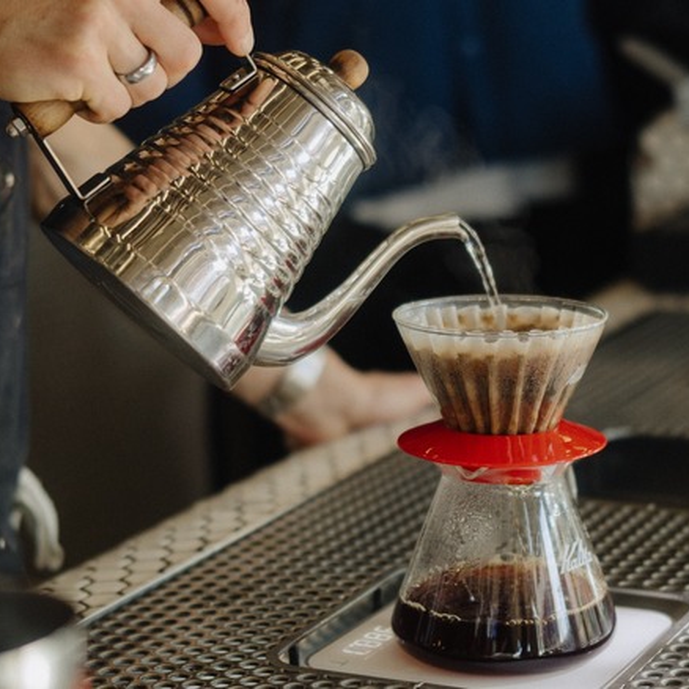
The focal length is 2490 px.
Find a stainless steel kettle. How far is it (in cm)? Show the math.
Pixel: (236, 214)
Edge pixels: (117, 299), (372, 123)
Size in pixels = √((372 - 117)² + (299 - 123)²) = 310 px
Physical size ≈ 16.1 cm
Distance from the camera = focal length × physical size / size in pixels = 2490 × 16.1 / 310 = 129.3 cm
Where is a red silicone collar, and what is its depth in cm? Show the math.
Pixel: (501, 445)
Edge pixels: (400, 447), (606, 442)
Size in pixels = √((606 - 400)² + (447 - 442)²) = 206 px
Physical size ≈ 11.1 cm
Distance from the camera = focal length × physical size / size in pixels = 2490 × 11.1 / 206 = 134.2 cm
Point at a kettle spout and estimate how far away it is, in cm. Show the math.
Pixel: (359, 287)
Edge pixels: (255, 359), (463, 221)
Size in pixels = √((463 - 255)² + (359 - 221)²) = 250 px
Physical size ≈ 13.7 cm
Distance from the camera = focal length × physical size / size in pixels = 2490 × 13.7 / 250 = 136.5 cm
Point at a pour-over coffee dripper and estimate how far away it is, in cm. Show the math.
Pixel: (502, 485)
Edge pixels: (502, 299), (502, 664)
Size in pixels = 664 - 299 = 365 px
Physical size ≈ 19.9 cm
Distance from the camera = focal length × physical size / size in pixels = 2490 × 19.9 / 365 = 135.8 cm
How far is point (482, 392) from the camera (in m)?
1.33
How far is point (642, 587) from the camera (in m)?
1.50
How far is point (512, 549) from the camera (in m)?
1.36
